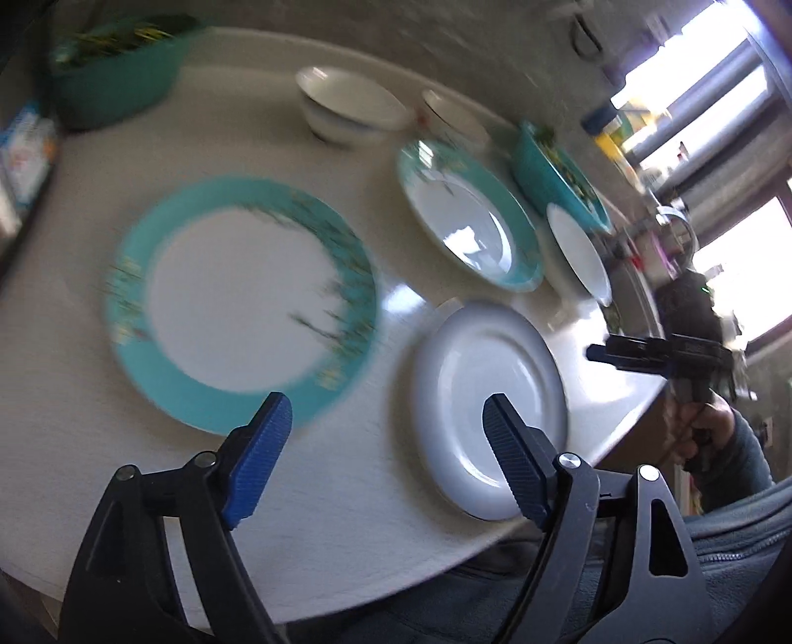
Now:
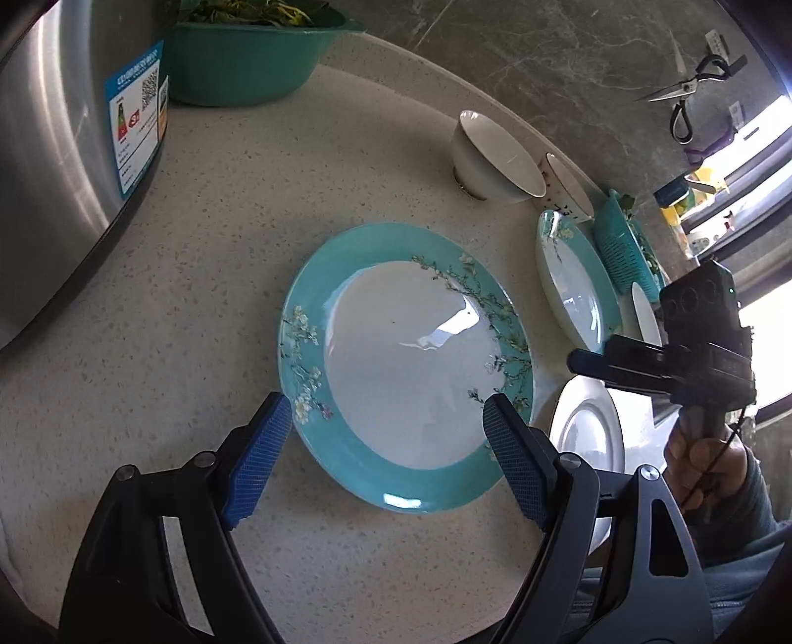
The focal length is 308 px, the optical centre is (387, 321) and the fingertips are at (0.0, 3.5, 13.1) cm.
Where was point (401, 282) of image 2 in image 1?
[226, 227]
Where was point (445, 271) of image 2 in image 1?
[273, 210]
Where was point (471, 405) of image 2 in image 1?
[302, 330]
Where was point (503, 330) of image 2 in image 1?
[343, 255]
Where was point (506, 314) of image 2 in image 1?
[345, 240]
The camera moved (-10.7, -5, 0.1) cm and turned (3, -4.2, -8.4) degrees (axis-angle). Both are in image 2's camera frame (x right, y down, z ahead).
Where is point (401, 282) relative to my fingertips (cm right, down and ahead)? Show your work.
Match in image 1: (226, 227)
Lens distortion: too large to triangulate
Estimated depth ~ 21.6 cm
Right of the camera = (x - centre x) * depth / focal length = (401 - 387) * 21.6 / 308 = 1.0 cm
Down from the camera = (y - centre y) * depth / focal length = (282 - 321) * 21.6 / 308 = -2.7 cm
From the fingertips = (right, down, depth) - fingertips = (1.0, -2.7, 21.6) - (0.0, 3.5, 13.1) = (1.0, -6.2, 8.5) cm
Is that point where the fingertips would close? no
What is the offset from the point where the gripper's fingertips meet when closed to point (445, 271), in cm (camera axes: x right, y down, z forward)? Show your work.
Match in image 1: (273, 210)
Lens distortion: too large to triangulate
Estimated depth ~ 23.3 cm
Right of the camera ~ 4.5 cm
Down from the camera ~ -3.9 cm
From the fingertips = (right, down, depth) - fingertips = (4.5, -3.9, 23.3) - (0.0, 3.5, 13.1) = (4.5, -7.4, 10.2) cm
Is that point where the fingertips would close? no
